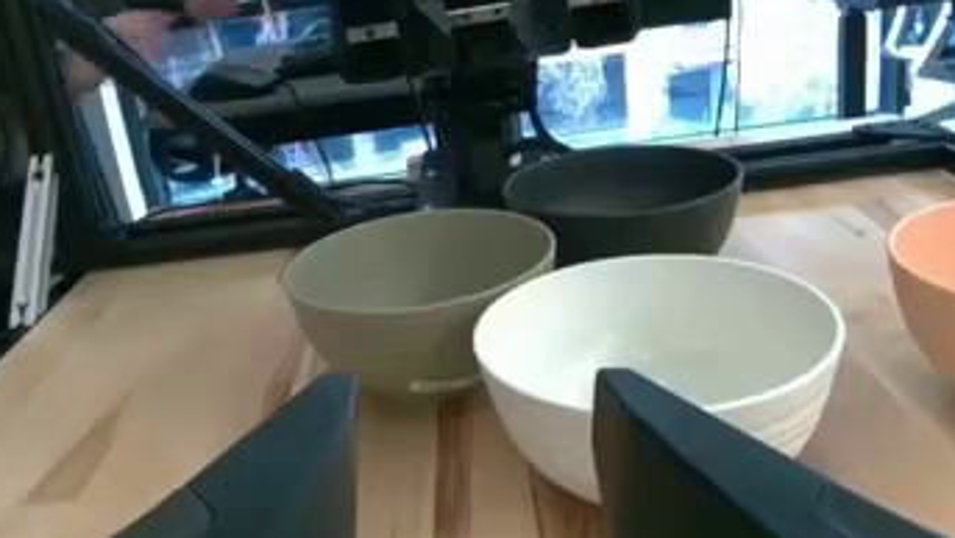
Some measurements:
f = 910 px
[request] Sliding the black bowl seen at (677, 218) straight sideways out of the frame, which way is the shorter trip, left or right? Format: JSON
[reply] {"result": "right"}
[request] Does the black bowl seen at (677, 218) fall inside the left half of the frame? Format: JSON
[reply] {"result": "no"}
